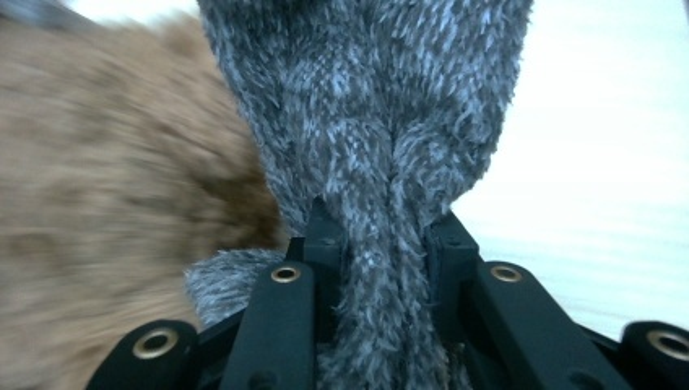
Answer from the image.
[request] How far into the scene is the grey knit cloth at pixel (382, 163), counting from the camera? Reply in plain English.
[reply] The scene depth at the grey knit cloth at pixel (382, 163) is 3.5 inches.
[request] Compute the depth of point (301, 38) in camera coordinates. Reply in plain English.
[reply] Point (301, 38) is at a depth of 4.0 inches.
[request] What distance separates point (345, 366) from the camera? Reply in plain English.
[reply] The camera is separated from point (345, 366) by 3.0 inches.
